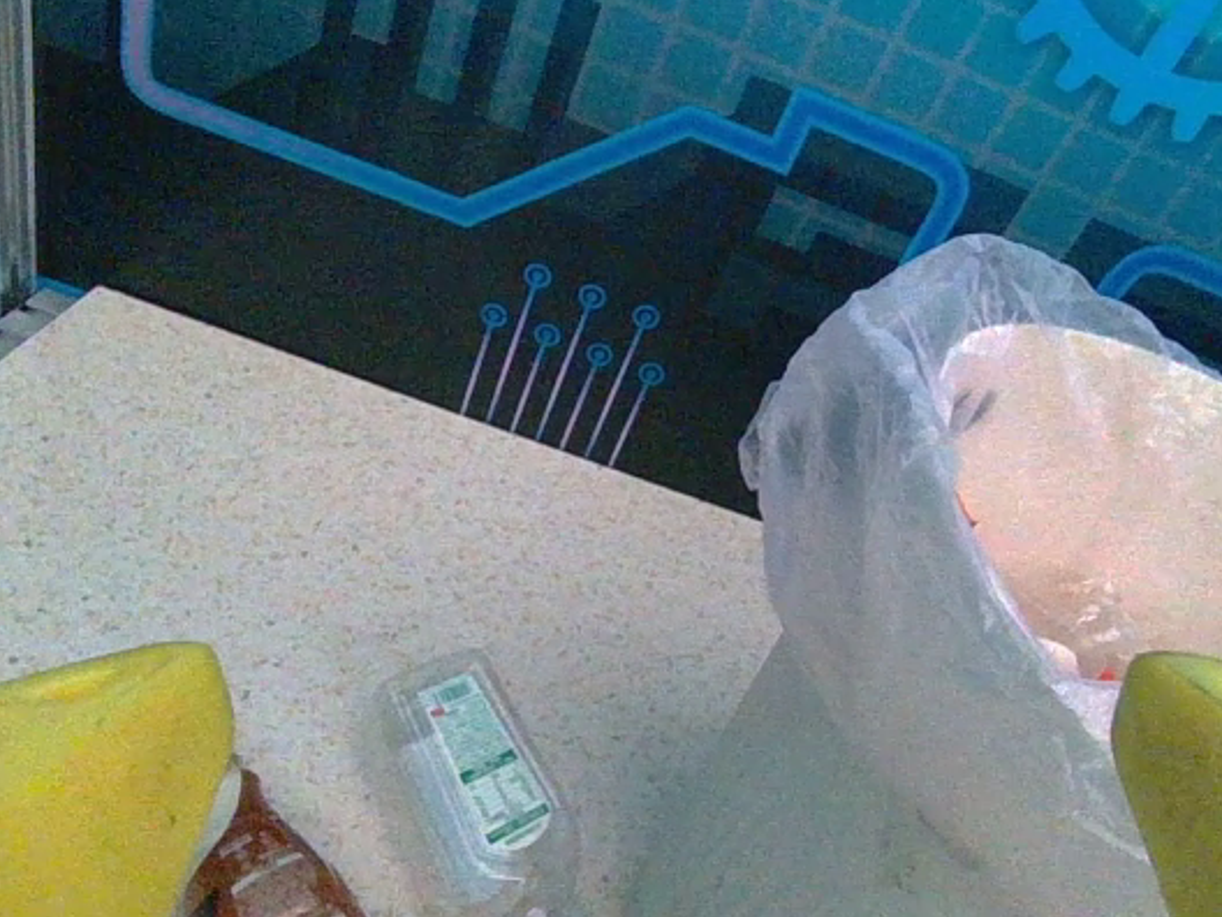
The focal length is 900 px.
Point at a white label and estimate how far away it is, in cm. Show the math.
Location: (505, 800)
Opposite edges: (440, 686), (531, 844)
Size in pixels = sqrt((531 - 440)^2 + (844 - 686)^2) = 182 px
Physical size ≈ 7.6 cm
Depth = focal length * physical size / size in pixels = 900 * 7.6 / 182 = 37.6 cm
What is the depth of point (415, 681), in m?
0.392
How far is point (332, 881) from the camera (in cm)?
32.9
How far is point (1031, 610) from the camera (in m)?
0.381
